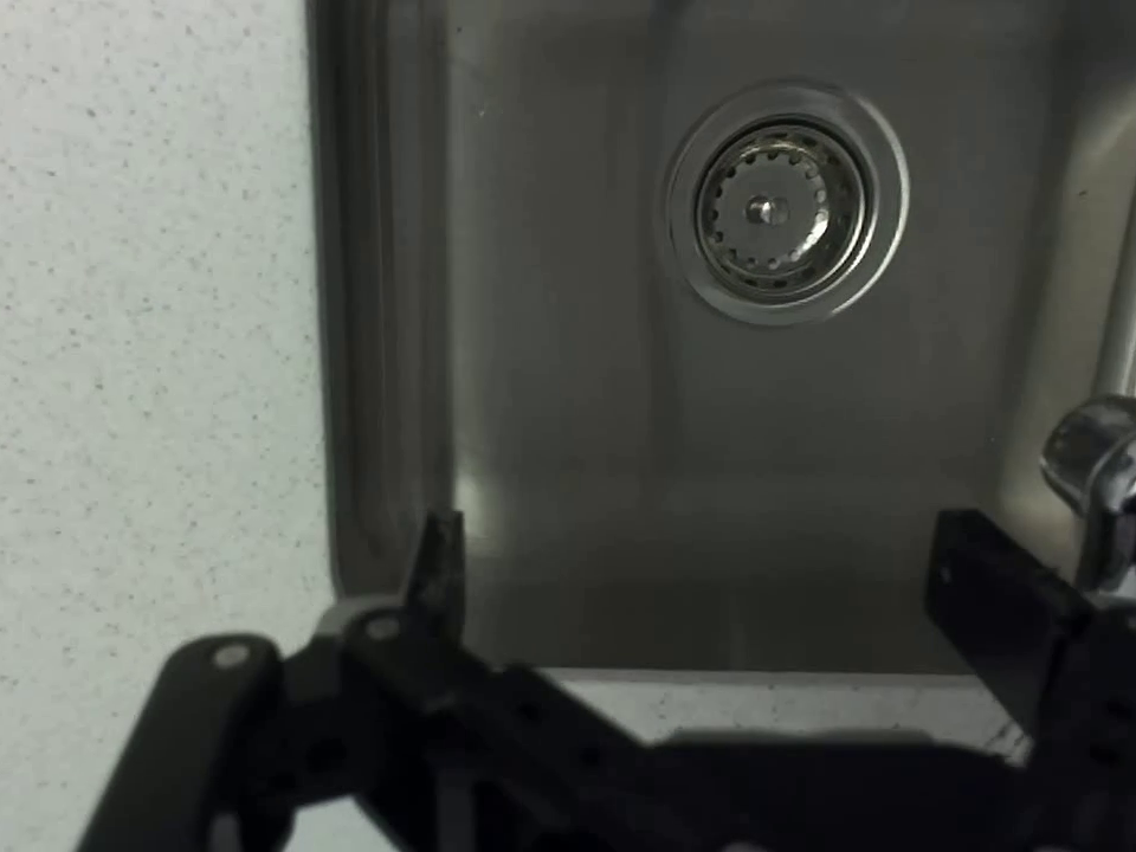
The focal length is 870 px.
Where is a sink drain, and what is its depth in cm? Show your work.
Position in the image: (787, 175)
Edges: (761, 323), (809, 85)
Size in pixels = sqrt((809 - 761)**2 + (323 - 85)**2) = 243 px
Real size ~ 11.2 cm
Depth = focal length * real size / size in pixels = 870 * 11.2 / 243 = 40.1 cm
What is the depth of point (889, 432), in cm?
44.8
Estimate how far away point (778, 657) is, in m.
0.36
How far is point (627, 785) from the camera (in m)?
0.08
